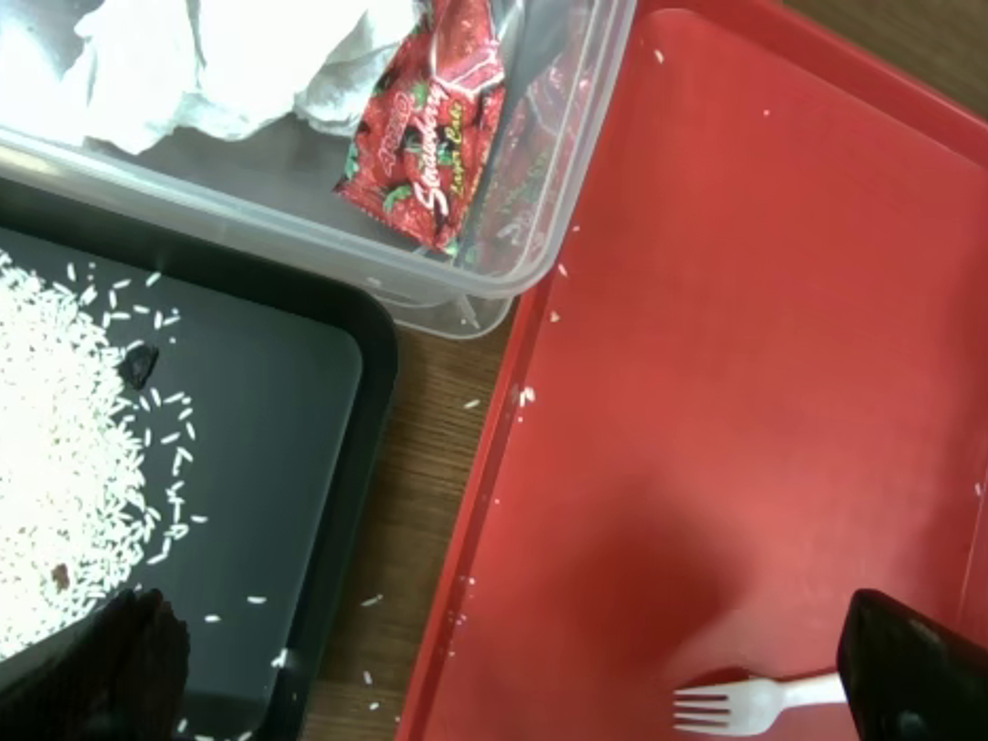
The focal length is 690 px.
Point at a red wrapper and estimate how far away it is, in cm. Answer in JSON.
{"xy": [430, 117], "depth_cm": 27.2}
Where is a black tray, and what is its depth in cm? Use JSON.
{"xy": [284, 356], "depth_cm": 26.7}
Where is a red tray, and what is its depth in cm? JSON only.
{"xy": [762, 456], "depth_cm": 33.1}
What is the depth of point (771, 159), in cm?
33.8
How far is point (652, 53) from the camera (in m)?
0.32
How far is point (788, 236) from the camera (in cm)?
33.9
